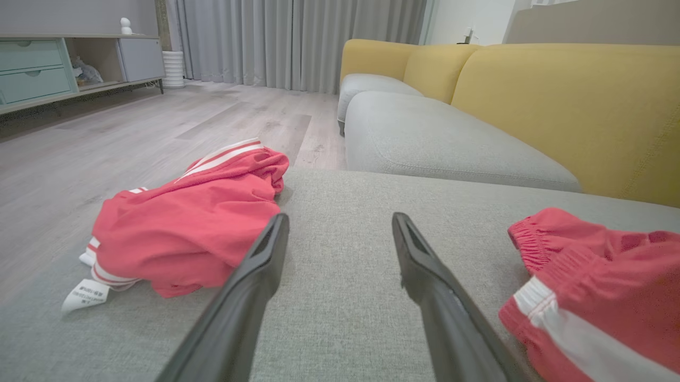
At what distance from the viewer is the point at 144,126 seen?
1.663m

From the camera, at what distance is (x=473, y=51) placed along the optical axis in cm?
144.4

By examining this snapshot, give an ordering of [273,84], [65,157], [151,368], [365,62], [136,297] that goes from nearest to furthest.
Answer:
1. [151,368]
2. [136,297]
3. [65,157]
4. [365,62]
5. [273,84]

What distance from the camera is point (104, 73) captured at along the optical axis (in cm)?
197.7

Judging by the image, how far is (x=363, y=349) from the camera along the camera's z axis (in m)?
0.175

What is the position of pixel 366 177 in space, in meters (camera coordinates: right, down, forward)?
(0.043, -0.040, 0.425)

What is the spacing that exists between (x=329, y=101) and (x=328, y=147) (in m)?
1.596

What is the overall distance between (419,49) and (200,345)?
2809mm

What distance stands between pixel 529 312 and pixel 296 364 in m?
0.152

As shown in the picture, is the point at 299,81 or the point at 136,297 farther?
the point at 299,81

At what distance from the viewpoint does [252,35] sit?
3.221 meters

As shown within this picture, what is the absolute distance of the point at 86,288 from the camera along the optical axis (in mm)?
182

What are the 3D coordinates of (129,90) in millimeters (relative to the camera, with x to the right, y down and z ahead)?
(-2106, -1120, 2509)

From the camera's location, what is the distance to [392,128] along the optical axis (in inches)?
31.28

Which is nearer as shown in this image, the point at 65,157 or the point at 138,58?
the point at 65,157

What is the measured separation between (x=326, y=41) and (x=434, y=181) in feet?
11.514

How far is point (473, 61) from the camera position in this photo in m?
1.373

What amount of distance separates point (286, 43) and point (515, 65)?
119.43 inches

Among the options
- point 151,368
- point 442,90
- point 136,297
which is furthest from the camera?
point 442,90

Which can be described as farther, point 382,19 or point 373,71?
point 382,19

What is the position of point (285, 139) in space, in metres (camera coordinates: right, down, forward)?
(-0.357, -0.409, 1.698)

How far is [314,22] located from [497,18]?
7.465 feet

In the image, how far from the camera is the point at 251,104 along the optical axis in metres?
2.514
